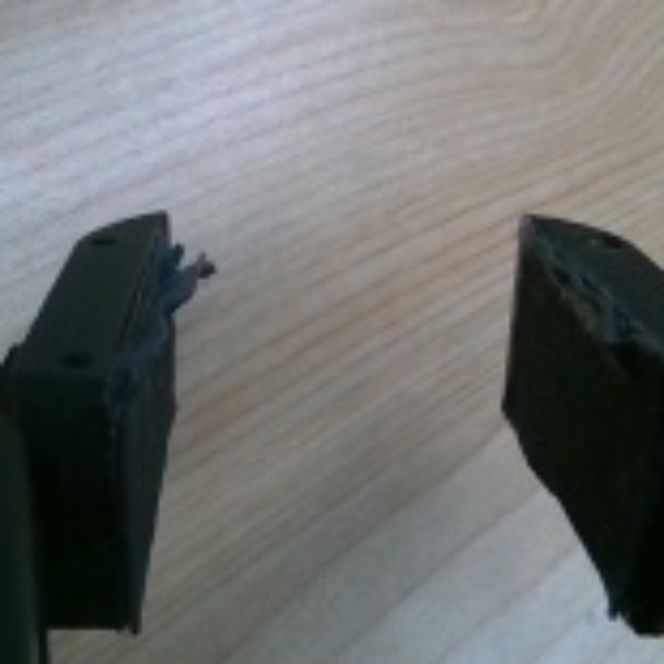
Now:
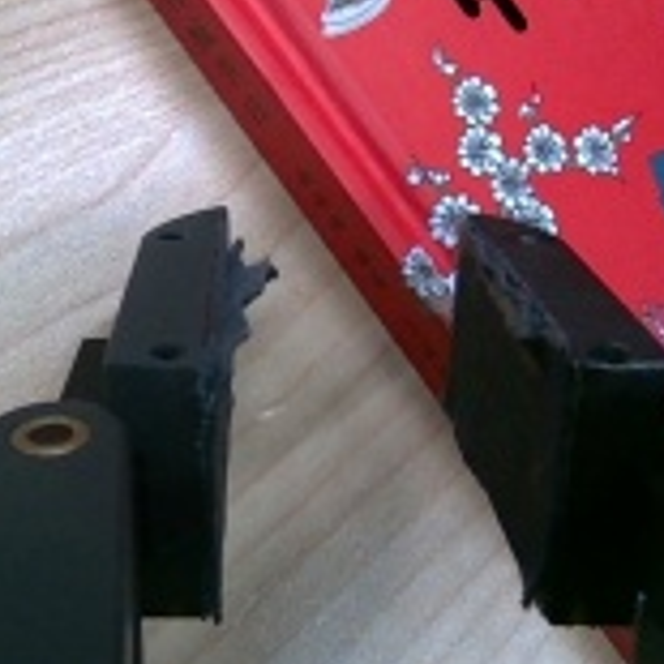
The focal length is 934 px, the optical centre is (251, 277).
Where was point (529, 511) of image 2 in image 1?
on the gripper
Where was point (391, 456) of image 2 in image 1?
out of view
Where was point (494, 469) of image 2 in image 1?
on the gripper
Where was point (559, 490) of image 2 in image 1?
on the gripper
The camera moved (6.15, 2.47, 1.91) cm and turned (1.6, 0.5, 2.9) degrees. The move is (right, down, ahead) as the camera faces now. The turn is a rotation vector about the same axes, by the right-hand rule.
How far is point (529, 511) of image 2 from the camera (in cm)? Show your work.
Match in image 1: it moves with the camera, so can't triangulate
Depth by eye: about 7.8 cm
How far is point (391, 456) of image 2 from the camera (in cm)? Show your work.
Match in image 1: out of view, so can't triangulate
Depth by eye: about 11.6 cm
